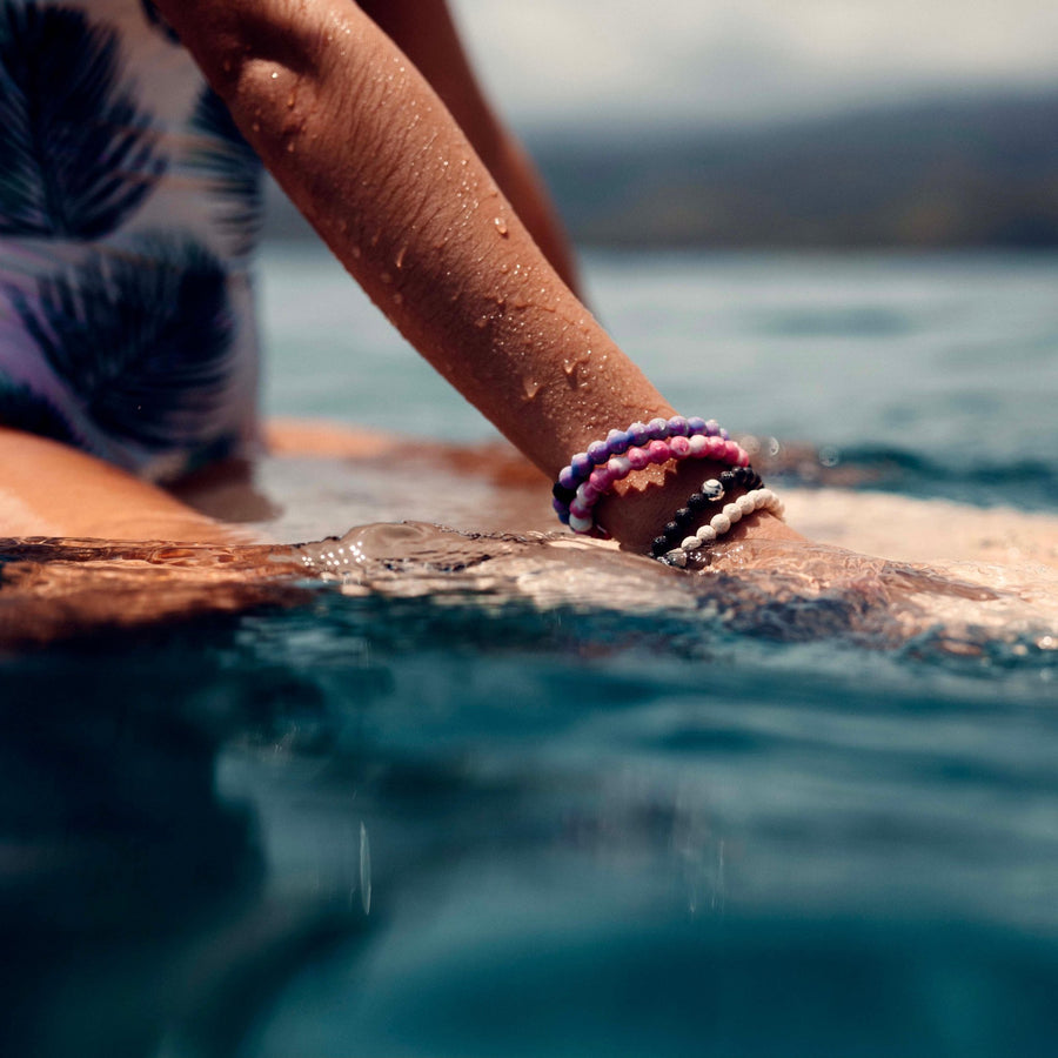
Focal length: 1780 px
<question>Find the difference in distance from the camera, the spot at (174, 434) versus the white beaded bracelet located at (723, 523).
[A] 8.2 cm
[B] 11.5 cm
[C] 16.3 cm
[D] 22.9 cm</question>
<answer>D</answer>
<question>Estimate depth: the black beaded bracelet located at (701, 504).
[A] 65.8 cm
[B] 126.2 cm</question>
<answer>A</answer>
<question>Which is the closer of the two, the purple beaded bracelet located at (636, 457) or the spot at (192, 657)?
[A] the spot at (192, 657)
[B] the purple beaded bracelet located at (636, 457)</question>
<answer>A</answer>
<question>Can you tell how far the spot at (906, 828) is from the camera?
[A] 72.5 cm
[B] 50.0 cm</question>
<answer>B</answer>
